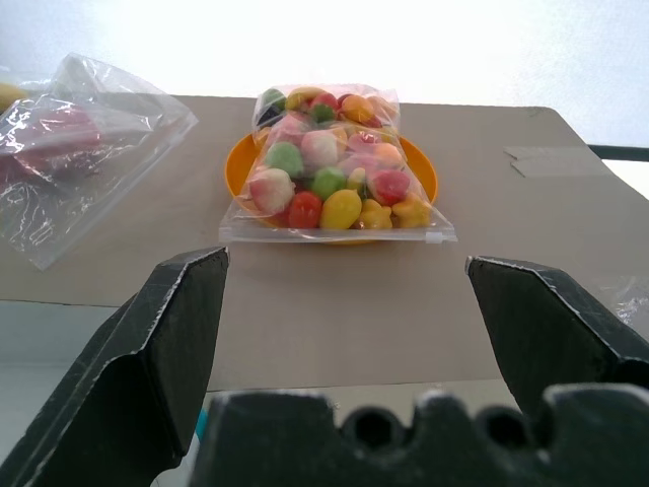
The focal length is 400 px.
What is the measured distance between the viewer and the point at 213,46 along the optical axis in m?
0.610

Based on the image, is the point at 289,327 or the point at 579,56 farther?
the point at 579,56

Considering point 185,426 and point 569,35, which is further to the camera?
point 569,35

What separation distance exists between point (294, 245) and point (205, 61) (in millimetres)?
443

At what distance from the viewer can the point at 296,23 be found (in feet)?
1.959

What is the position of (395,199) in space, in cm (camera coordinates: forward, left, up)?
(29.7, -5.6, 3.1)

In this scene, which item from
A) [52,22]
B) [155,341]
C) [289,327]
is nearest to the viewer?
[155,341]

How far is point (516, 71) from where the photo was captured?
674mm

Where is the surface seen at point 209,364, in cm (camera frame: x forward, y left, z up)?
(8.3, 2.3, -2.6)

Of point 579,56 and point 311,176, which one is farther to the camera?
point 579,56

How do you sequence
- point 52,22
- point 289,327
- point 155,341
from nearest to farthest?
point 155,341, point 289,327, point 52,22

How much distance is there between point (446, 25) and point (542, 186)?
1.146 ft

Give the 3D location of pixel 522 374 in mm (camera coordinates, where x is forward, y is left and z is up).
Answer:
(78, -40, -26)

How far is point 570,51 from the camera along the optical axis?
0.660m

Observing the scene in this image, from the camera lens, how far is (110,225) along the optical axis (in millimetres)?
322

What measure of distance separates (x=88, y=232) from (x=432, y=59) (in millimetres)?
574

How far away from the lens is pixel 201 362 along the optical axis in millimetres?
77

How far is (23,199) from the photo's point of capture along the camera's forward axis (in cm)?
28.8

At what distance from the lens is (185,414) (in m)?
0.068

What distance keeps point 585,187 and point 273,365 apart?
1.220 feet

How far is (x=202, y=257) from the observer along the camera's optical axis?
3.26 inches

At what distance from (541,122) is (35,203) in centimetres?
56.7
